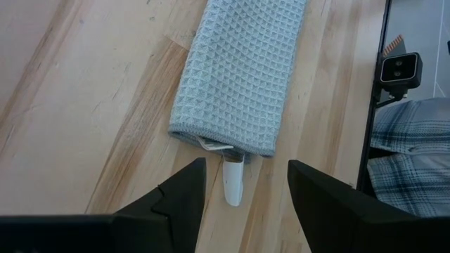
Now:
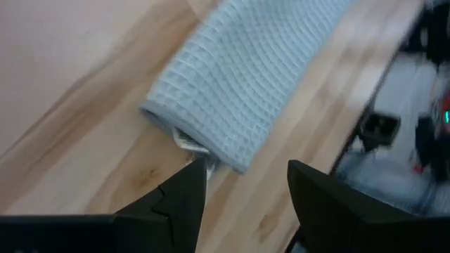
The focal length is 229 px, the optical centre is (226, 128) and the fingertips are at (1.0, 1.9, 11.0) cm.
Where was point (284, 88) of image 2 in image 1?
[281, 74]
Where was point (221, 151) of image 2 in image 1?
[244, 144]
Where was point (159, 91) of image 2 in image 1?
[176, 114]
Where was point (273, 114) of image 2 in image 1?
[279, 98]
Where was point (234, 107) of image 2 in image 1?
[242, 105]
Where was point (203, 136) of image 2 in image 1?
[223, 136]
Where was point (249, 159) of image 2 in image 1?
[272, 143]
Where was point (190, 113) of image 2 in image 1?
[205, 121]
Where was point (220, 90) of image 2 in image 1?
[224, 96]
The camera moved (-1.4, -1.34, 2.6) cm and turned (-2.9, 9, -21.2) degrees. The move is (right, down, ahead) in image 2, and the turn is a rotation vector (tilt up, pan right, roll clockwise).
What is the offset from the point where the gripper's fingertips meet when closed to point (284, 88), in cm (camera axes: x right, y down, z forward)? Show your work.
Match in image 1: (281, 74)
Lens distortion: small
With the camera's turn undone = (281, 74) rotated by (2.9, -9, 21.2) degrees = (263, 80)
Parallax in x = 263 - 284 = -21 px
Pixels from centre = 263 - 226 = 37 px
Depth = (focal length * move right - pixels from centre * move ahead) / parallax = (229 * (-1.4) - 37 * 2.6) / (-21) = (-320.6 - 96.2) / (-21) = -416.8 / (-21) = 19.8 cm
Right of the camera = (x - centre x) * depth / focal length = (284 - 226) * 19.8 / 229 = 5.0 cm
Down from the camera = (y - centre y) * depth / focal length = (88 - 128) * 19.8 / 229 = -3.5 cm
Offset = (right, down, depth) - fingertips = (5.0, -3.5, 19.8) - (1.0, 1.9, 11.0) = (4.0, -5.4, 8.8) cm
Would closing now pinch that exact spot? no
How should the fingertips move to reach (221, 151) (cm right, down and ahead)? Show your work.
Match in image 1: (244, 144)
Lens distortion: small
With the camera's turn undone = (244, 144) rotated by (2.9, -9, 21.2) degrees = (204, 131)
Parallax in y = 131 - 151 = -20 px
Pixels from centre = 131 - 128 = 3 px
Depth = (focal length * move down - pixels from centre * move ahead) / parallax = (229 * (-1.34) - 3 * 2.6) / (-20) = (-306.86 - 7.8) / (-20) = -314.66 / (-20) = 15.7 cm
Right of the camera = (x - centre x) * depth / focal length = (221 - 226) * 15.7 / 229 = -0.3 cm
Down from the camera = (y - centre y) * depth / focal length = (151 - 128) * 15.7 / 229 = 1.6 cm
Offset = (right, down, depth) - fingertips = (-0.3, 1.6, 15.7) - (1.0, 1.9, 11.0) = (-1.3, -0.3, 4.7) cm
Would closing now pinch that exact spot? no
